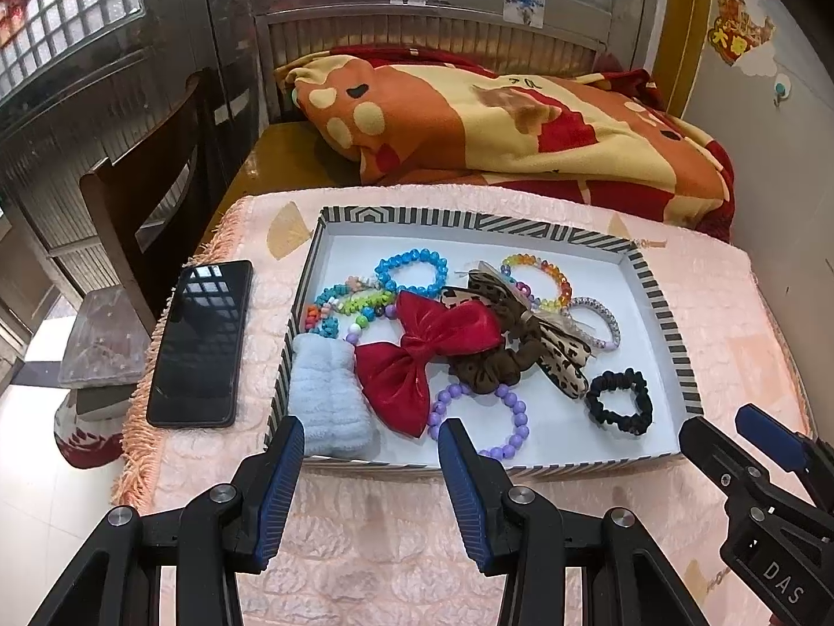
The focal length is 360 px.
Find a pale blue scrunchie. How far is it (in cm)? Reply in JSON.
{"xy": [328, 405], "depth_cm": 20.8}
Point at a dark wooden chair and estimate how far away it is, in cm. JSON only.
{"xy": [143, 196], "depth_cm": 32.8}
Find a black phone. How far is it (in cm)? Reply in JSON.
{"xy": [201, 341], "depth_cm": 27.1}
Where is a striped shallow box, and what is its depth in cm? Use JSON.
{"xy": [664, 324], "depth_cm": 25.1}
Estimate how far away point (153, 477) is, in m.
0.214
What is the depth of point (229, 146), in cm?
61.7
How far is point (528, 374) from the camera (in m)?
0.256
